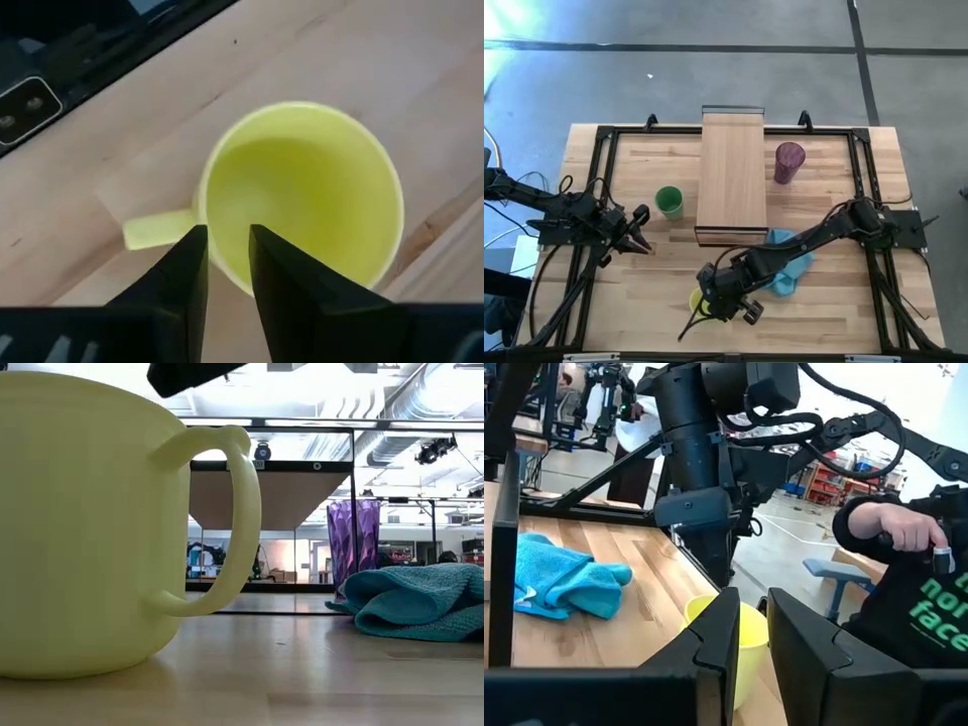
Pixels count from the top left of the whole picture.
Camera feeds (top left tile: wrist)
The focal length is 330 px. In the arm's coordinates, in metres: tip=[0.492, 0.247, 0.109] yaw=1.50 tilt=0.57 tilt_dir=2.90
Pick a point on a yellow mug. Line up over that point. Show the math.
Yellow mug: at (306, 192)
Spot straight below the gripper: (201, 244)
Error right in the image ≈ 0.056 m
Error up in the image ≈ 0.029 m
Image right, in the arm's axes = (cos(yaw), sin(yaw)) = (cos(1.50), sin(1.50)) = (0.071, 0.997)
Image up, in the arm's axes = (-sin(yaw), cos(yaw)) = (-0.997, 0.071)
Move = error right · image right + error up · image up = 0.056 · (0.071, 0.997) + 0.029 · (-0.997, 0.071) = (-0.025, 0.058) m
Target = tip + move = (0.492, 0.247) + (-0.025, 0.058) = (0.467, 0.305) m
Length of the move = √((-0.025)² + 0.058²) = 0.063 m
Lined up already (within 0.02 m)? 0.063 ≥ 0.02, so no
